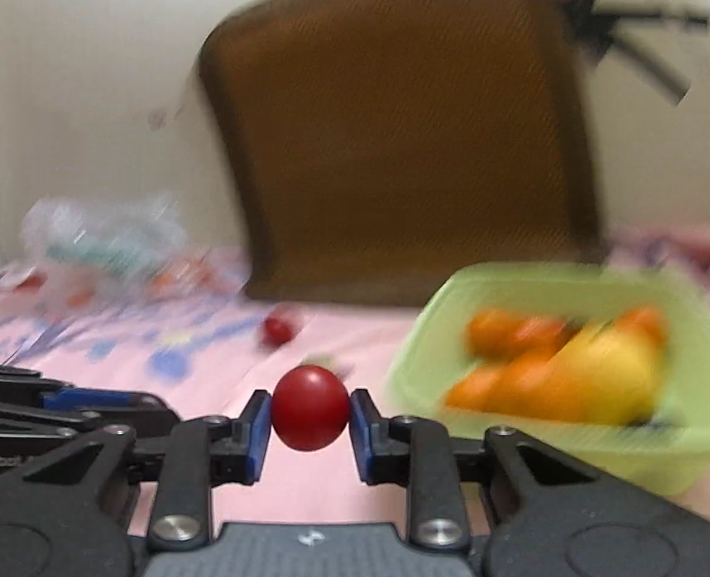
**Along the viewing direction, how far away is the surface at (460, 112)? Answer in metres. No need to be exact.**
Estimated at 0.39 metres.

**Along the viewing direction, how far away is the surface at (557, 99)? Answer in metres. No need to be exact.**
Estimated at 0.36 metres.

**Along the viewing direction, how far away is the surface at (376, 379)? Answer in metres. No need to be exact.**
Estimated at 0.30 metres.

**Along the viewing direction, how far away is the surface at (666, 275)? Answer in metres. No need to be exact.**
Estimated at 0.35 metres.

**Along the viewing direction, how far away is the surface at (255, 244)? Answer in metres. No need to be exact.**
Estimated at 0.52 metres.

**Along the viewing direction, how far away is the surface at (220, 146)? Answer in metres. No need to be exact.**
Estimated at 0.49 metres.

